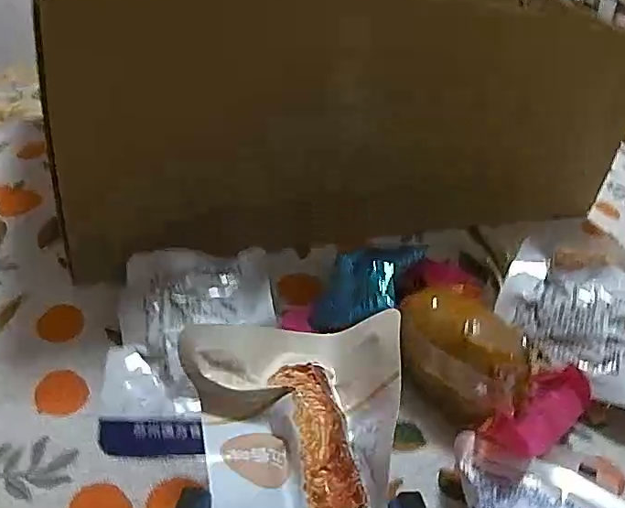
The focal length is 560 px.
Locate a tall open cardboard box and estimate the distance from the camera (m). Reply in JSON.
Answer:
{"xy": [328, 109], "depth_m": 0.217}

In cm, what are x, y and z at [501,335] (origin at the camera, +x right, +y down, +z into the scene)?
(6.5, 2.6, 18.3)

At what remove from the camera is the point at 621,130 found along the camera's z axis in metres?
0.293

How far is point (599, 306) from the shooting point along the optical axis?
20.9cm

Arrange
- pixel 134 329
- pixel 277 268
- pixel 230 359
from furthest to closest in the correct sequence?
1. pixel 277 268
2. pixel 134 329
3. pixel 230 359

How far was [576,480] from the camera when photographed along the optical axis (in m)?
0.159

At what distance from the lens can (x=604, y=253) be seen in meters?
0.307

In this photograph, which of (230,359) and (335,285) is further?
(335,285)

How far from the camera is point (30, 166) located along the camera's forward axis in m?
0.302

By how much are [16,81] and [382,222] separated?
1195mm

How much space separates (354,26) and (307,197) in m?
0.078

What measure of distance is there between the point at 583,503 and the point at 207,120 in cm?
18.4

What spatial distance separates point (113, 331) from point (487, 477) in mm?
145

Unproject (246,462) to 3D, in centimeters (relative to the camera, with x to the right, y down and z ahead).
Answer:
(-1.5, 4.8, 12.4)

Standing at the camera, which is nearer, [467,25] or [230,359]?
[230,359]

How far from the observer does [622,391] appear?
0.192 meters

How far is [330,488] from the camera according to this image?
4.65 inches

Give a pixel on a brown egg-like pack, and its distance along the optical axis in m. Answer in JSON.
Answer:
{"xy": [463, 338], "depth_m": 0.181}

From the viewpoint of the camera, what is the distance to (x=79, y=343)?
19.9cm

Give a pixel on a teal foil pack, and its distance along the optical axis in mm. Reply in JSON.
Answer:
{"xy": [356, 283], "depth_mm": 214}
